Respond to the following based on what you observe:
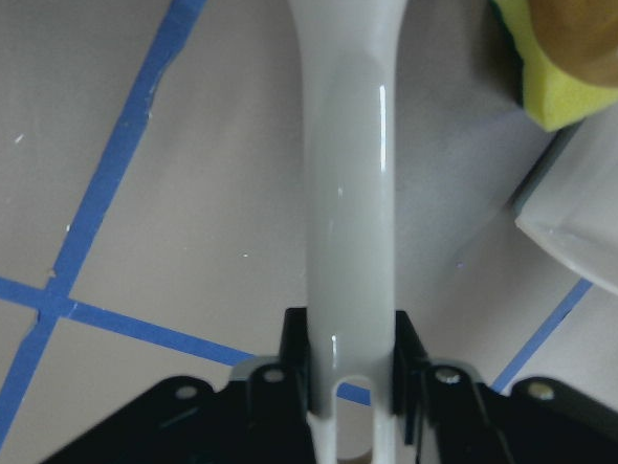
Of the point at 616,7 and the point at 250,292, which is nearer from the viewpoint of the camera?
the point at 616,7

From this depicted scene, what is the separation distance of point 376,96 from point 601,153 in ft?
0.534

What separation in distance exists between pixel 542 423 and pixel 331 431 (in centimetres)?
5.5

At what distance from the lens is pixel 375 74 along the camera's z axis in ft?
0.389

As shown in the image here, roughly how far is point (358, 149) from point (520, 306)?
0.182 meters

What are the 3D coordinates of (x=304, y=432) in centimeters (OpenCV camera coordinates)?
(-0.1, 3.7, 9.0)

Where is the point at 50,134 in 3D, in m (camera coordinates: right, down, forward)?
(-0.094, -0.036, 0.178)

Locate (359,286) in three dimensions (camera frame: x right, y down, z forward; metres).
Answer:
(0.013, 0.014, 0.126)

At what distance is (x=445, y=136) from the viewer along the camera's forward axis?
209 millimetres

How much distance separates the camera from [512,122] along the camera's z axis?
21.2 cm

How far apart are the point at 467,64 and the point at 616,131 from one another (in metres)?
0.086

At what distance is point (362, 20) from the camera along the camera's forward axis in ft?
0.379

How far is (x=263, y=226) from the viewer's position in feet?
0.692

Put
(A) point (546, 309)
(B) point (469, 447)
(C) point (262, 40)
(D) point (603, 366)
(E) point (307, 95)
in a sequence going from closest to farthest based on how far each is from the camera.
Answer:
(B) point (469, 447) → (E) point (307, 95) → (C) point (262, 40) → (A) point (546, 309) → (D) point (603, 366)

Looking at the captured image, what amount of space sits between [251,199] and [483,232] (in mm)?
112

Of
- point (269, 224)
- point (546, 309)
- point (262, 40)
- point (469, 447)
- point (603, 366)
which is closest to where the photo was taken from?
point (469, 447)

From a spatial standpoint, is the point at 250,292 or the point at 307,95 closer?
the point at 307,95

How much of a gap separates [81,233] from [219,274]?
58 millimetres

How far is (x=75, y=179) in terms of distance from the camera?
0.613 feet

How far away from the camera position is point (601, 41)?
0.440 ft

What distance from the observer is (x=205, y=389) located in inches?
4.06

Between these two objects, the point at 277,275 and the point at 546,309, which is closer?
the point at 277,275

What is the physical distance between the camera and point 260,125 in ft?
0.629
